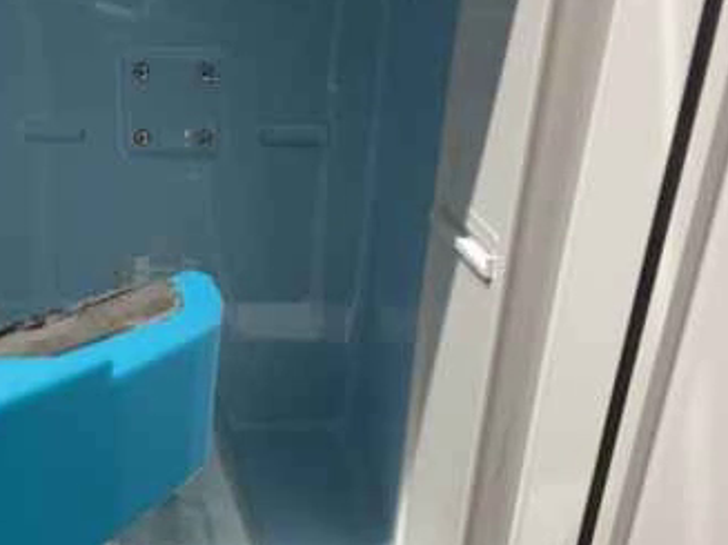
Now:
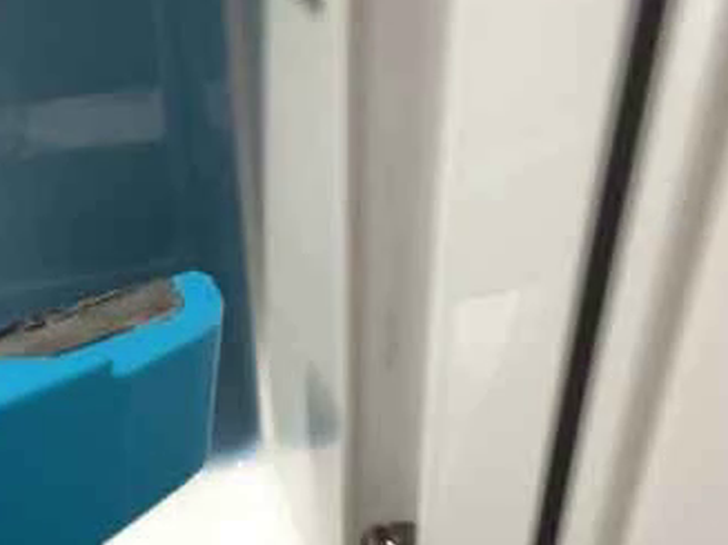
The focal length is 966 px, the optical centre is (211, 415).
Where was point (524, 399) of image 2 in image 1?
[572, 495]
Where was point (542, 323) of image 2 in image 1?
[585, 453]
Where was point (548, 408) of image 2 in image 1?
[584, 500]
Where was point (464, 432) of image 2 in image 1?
[537, 517]
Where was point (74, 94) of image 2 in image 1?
[293, 303]
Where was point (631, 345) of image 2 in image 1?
[626, 464]
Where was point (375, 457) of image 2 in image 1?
[480, 535]
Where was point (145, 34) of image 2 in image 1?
[349, 273]
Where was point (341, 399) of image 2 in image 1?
[466, 494]
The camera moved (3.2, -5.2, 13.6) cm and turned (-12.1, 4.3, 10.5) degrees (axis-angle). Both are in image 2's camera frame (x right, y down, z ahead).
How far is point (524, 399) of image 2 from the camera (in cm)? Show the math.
Match in image 1: (572, 495)
Lens distortion: small
Without the rotation = (572, 495) rotated by (12.1, -4.3, -10.5) degrees = (485, 232)
Disparity in y = 232 - 399 = -167 px
Pixels from centre = 232 - 415 = -183 px
Depth = (focal length * move down - pixels from centre * move ahead) / disparity = (966 * (-5.2) - (-183) * 13.6) / (-167) = (-5023.2 - (-2488.8)) / (-167) = -2534.4 / (-167) = 15.2 cm
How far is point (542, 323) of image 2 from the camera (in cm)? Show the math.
Match in image 1: (585, 453)
Lens distortion: small
Without the rotation = (585, 453) rotated by (12.1, -4.3, -10.5) degrees = (493, 188)
Disparity in y = 188 - 323 = -135 px
Pixels from centre = 188 - 415 = -227 px
Depth = (focal length * move down - pixels from centre * move ahead) / disparity = (966 * (-5.2) - (-227) * 13.6) / (-135) = (-5023.2 - (-3087.2)) / (-135) = -1936 / (-135) = 14.3 cm
